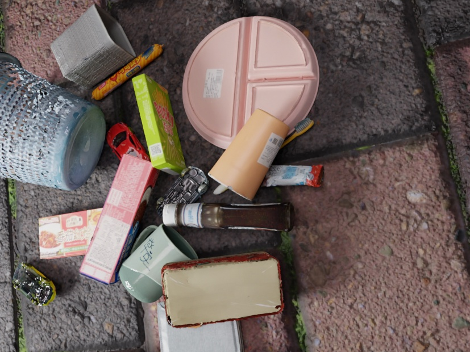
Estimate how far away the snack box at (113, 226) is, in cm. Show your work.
Edges: (142, 158), (96, 280)
Physical size parallel to the image plane ≈ 21.1 cm
Apparent size = √((142 − 96)² + (280 − 158)²) = 130 px
Focal length ≈ 520 px
Depth = focal length × physical size ÷ apparent size = 520 × 21.1 ÷ 130 = 84.4 cm
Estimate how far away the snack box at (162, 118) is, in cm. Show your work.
Edges: (146, 74), (170, 174)
Physical size parallel to the image plane ≈ 16.8 cm
Apparent size = √((170 − 146)² + (174 − 74)²) = 103 px
Depth = focal length × physical size ÷ apparent size = 520 × 16.8 ÷ 103 = 84.8 cm
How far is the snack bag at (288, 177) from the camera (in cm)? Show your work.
Edges: (265, 175), (322, 176)
Physical size parallel to the image plane ≈ 8.6 cm
Apparent size = √((322 − 265)² + (176 − 175)²) = 57 px
Depth = focal length × physical size ÷ apparent size = 520 × 8.6 ÷ 57 = 78.5 cm
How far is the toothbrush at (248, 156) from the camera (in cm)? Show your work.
Edges: (213, 193), (313, 121)
Physical size parallel to the image plane ≈ 19.2 cm
Apparent size = √((313 − 213)² + (193 − 121)²) = 123 px
Depth = focal length × physical size ÷ apparent size = 520 × 19.2 ÷ 123 = 81.2 cm
